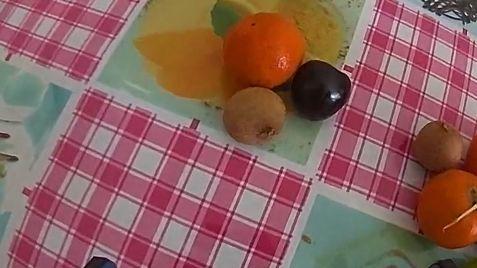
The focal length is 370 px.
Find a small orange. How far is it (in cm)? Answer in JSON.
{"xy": [264, 48], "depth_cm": 15.4}
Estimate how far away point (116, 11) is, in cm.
18.1
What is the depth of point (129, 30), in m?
0.179
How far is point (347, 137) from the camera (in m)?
0.177
